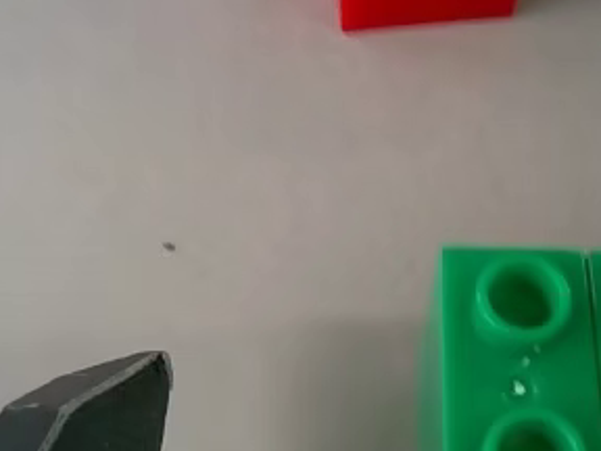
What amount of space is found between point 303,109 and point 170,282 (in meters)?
0.040

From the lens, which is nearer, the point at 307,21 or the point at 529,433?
the point at 529,433

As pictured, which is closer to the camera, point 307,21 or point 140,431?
point 140,431

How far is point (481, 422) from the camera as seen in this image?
0.083 m

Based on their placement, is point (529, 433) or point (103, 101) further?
point (103, 101)

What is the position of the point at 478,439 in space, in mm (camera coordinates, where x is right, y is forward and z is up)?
(18, 82, -22)

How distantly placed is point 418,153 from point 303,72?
27 millimetres

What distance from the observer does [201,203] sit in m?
0.138

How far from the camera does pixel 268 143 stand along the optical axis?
0.473ft

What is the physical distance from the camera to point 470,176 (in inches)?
5.44

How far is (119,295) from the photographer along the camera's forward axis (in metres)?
0.130

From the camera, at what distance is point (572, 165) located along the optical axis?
13.7 centimetres

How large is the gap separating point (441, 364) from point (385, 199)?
5.3 centimetres

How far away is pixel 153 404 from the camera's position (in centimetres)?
9.2

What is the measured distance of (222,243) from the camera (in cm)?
13.4

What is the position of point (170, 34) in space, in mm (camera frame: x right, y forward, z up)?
(-23, 158, 34)

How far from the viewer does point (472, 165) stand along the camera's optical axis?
139mm

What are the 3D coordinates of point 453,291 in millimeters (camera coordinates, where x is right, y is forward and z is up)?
(17, 90, -7)

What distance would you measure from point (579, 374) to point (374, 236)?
5.4cm

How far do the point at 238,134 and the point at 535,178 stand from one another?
0.051m

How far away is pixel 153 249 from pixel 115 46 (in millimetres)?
44
